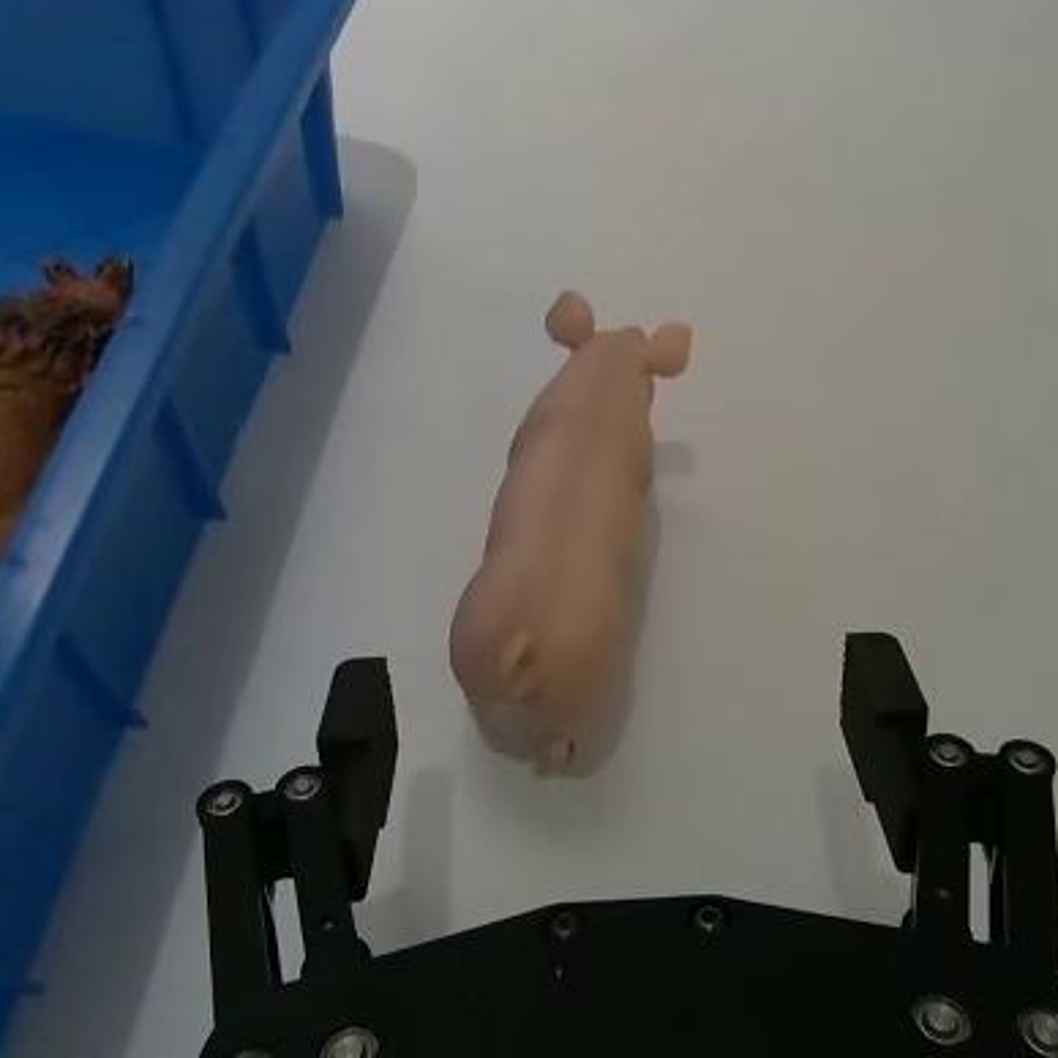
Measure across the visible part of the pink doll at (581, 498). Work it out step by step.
Actual span ≈ 8.9 cm
Opposite edges: (510, 752), (630, 327)
Span in the image = √((630 − 510)² + (752 − 327)²) = 442 px
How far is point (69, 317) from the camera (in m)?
0.23
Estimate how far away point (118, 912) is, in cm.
19.2
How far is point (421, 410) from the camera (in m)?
0.26
